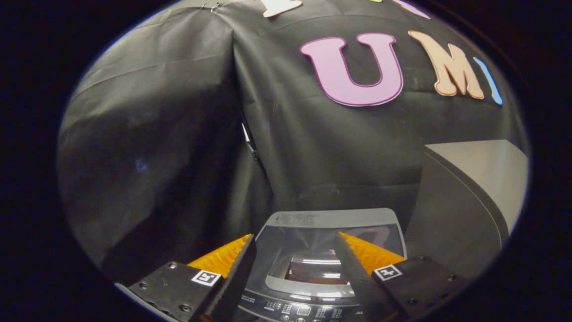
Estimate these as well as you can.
* **depth to point (180, 202):** 29.2 centimetres
* **point (326, 200) vs point (380, 264) farther:** Point (326, 200)
* **3D distance between point (326, 200) and point (321, 165):** 10.0 centimetres
* **more distant of point (373, 257) / point (321, 165):** Point (321, 165)
